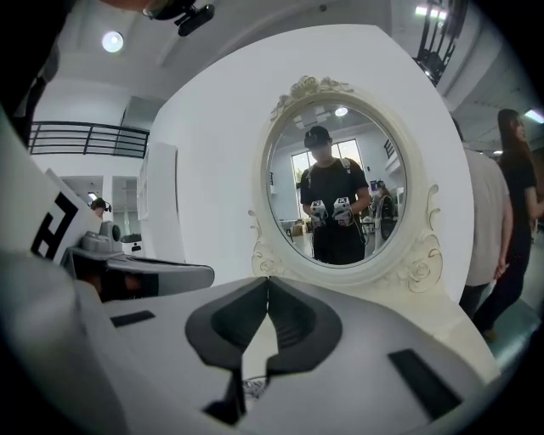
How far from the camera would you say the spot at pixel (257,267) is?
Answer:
0.490 m
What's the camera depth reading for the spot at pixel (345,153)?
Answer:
0.340 m
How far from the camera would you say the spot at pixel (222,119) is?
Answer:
0.577 m
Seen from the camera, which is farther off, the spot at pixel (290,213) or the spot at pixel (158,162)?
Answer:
the spot at pixel (158,162)
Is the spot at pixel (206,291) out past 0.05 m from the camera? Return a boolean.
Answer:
true
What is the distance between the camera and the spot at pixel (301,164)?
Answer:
0.413 m
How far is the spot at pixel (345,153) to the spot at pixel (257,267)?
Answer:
0.512 m
